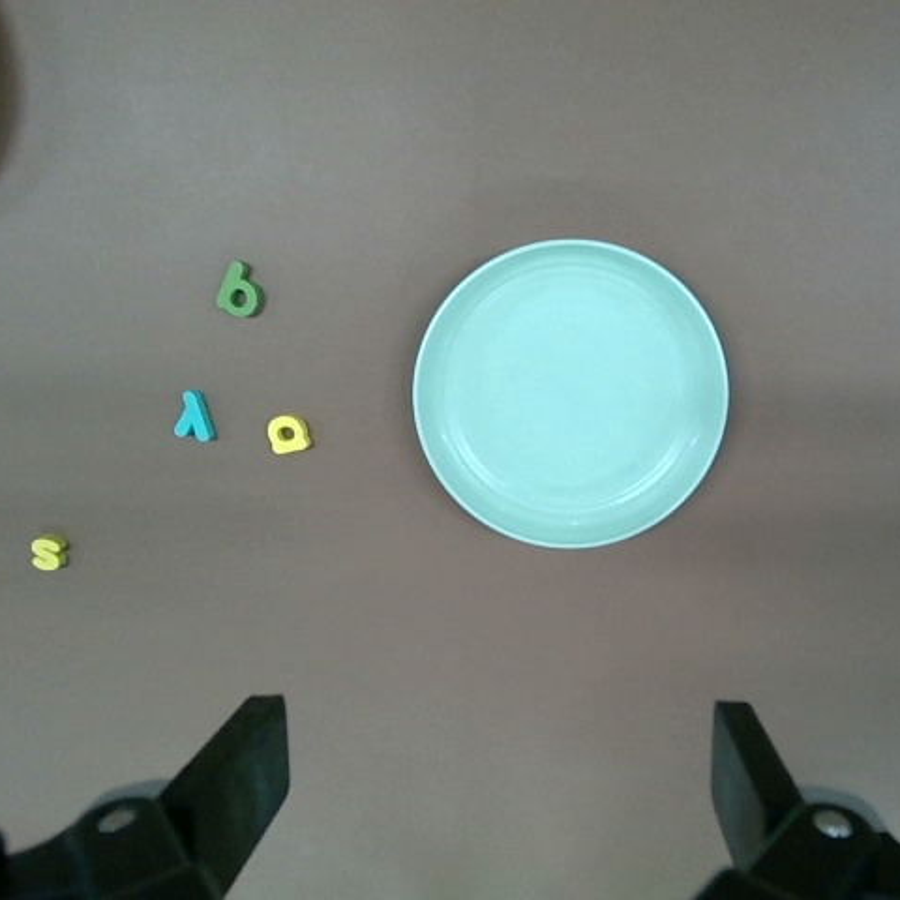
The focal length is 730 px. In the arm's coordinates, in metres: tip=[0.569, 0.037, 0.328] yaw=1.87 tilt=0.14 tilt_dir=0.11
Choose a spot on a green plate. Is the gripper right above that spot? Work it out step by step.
Green plate: pixel (570, 394)
Going straight down, the gripper lands at: (545, 420)
Error right in the picture ≈ 0.018 m
Error up in the picture ≈ 0.017 m
Picture right, in the arm's axes = (cos(yaw), sin(yaw)) = (cos(1.87), sin(1.87)) = (-0.295, 0.956)
Picture up, in the arm's axes = (-sin(yaw), cos(yaw)) = (-0.956, -0.295)
Move = error right · picture right + error up · picture up = 0.018 · (-0.295, 0.956) + 0.017 · (-0.956, -0.295) = (-0.022, 0.012) m
Goal = tip + move = (0.569, 0.037) + (-0.022, 0.012) = (0.547, 0.049) m
Distance to move = √((-0.022)² + 0.012²) = 0.025 m
Lined up (within 0.02 m)? 0.025 ≥ 0.02, so no
